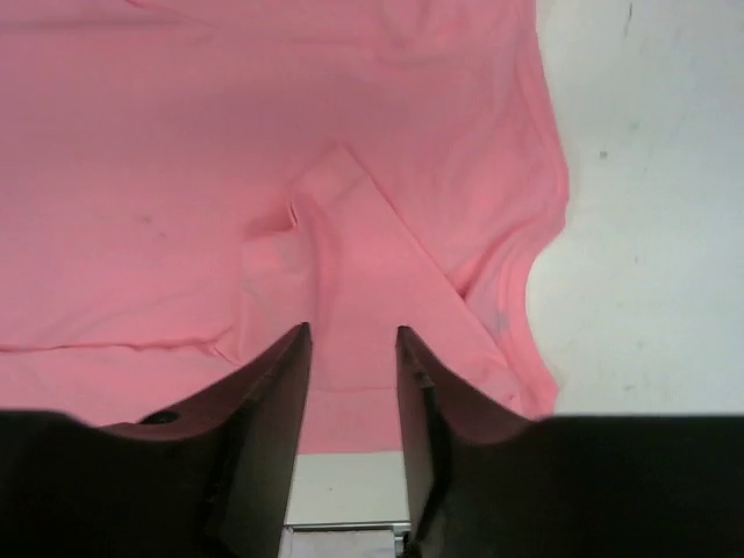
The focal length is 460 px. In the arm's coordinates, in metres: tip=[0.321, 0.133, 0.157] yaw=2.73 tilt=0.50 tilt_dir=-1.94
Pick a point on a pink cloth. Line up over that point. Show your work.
Pink cloth: pixel (230, 171)
Going straight down, the gripper lands at: (367, 225)
Gap right in the image: about -0.080 m
Gap up in the image: about 0.032 m
Image right, in the arm's axes = (cos(yaw), sin(yaw)) = (cos(2.73), sin(2.73)) = (-0.916, 0.400)
Image up, in the arm's axes = (-sin(yaw), cos(yaw)) = (-0.400, -0.916)
Move = gap right * image right + gap up * image up = -0.080 * (-0.916, 0.400) + 0.032 * (-0.400, -0.916) = (0.060, -0.061) m
Target = tip + move = (0.321, 0.133) + (0.060, -0.061) = (0.381, 0.072) m
Distance to move = sqrt(0.060^2 + (-0.061)^2) = 0.086 m
Lined up before moving (within 0.02 m)? 0.086 >= 0.02, so no
